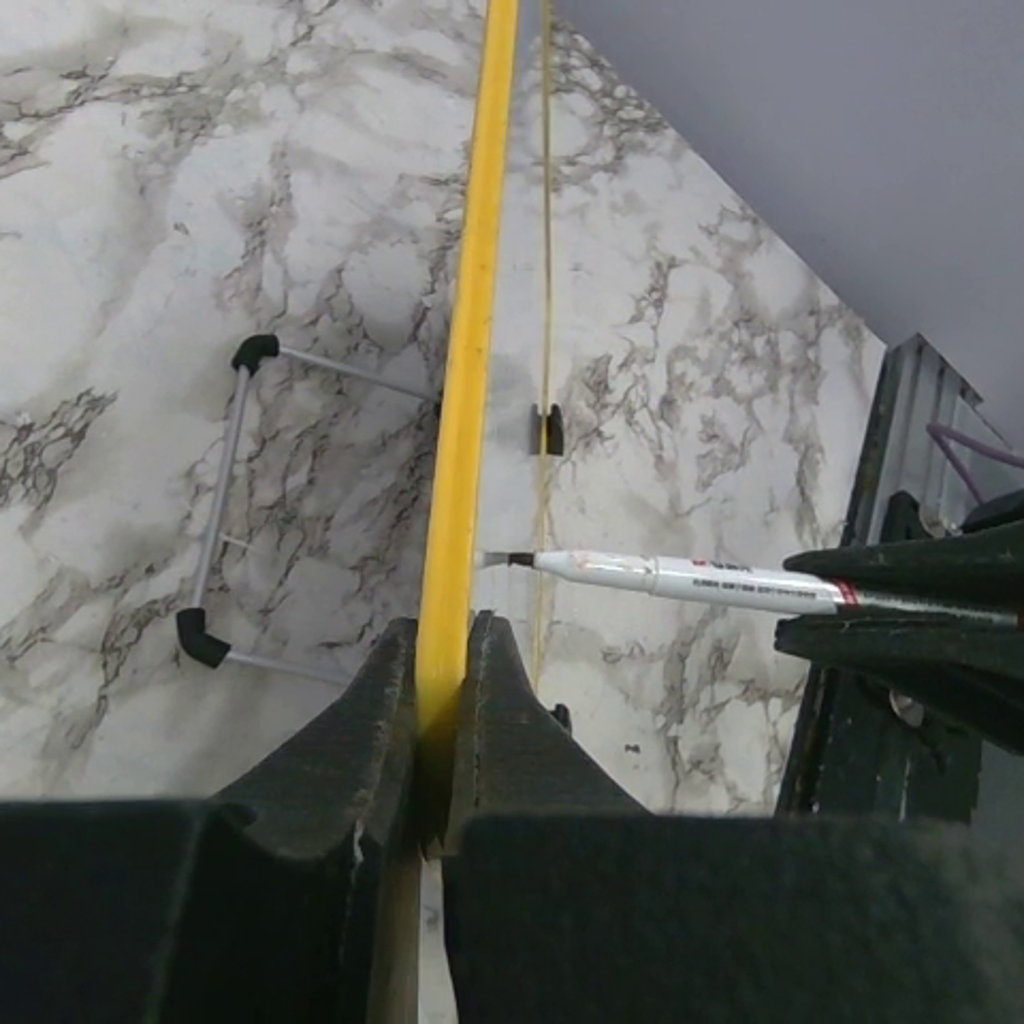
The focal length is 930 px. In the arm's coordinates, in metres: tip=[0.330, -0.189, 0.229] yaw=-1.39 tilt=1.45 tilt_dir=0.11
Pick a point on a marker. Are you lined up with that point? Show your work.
Marker: pixel (700, 581)
Going straight down, the gripper lands at: (140, 878)
Error right in the image ≈ 0.078 m
Error up in the image ≈ 0.042 m
Image right, in the arm's axes = (cos(yaw), sin(yaw)) = (cos(-1.39), sin(-1.39)) = (0.180, -0.984)
Image up, in the arm's axes = (-sin(yaw), cos(yaw)) = (0.984, 0.180)
Move = error right × image right + error up × image up = 0.078 × (0.180, -0.984) + 0.042 × (0.984, 0.180) = (0.055, -0.069) m
New position = tip + move = (0.330, -0.189) + (0.055, -0.069) = (0.385, -0.258) m
Length of the move = √(0.055² + (-0.069)²) = 0.088 m
Lined up (within 0.02 m)? 0.088 ≥ 0.02, so no
